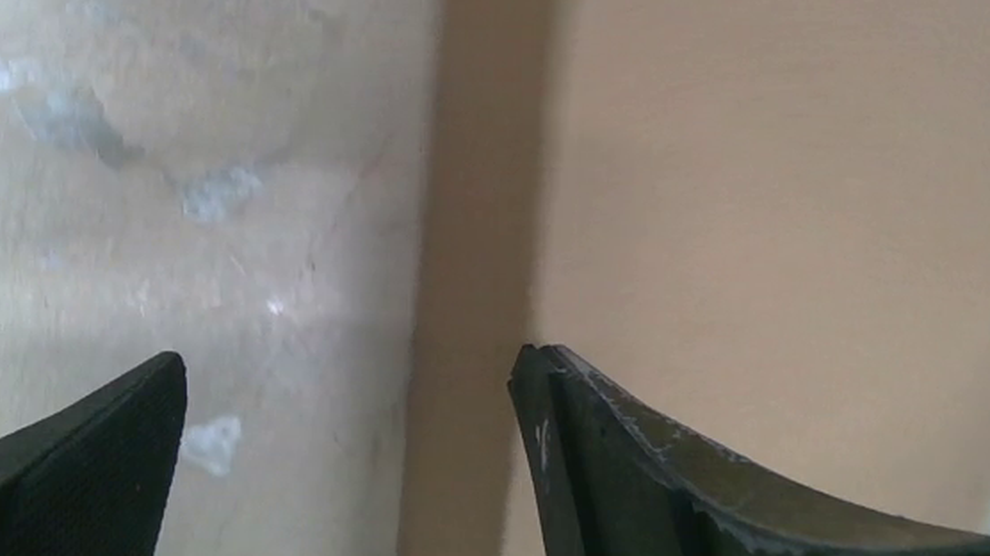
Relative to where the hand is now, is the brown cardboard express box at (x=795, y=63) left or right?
Right, I think.
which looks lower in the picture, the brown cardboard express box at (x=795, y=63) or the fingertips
In the picture, the fingertips appear lower than the brown cardboard express box at (x=795, y=63).
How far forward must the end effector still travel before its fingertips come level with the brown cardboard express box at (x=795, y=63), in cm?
4.4 cm.
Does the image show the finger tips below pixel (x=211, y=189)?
Yes.
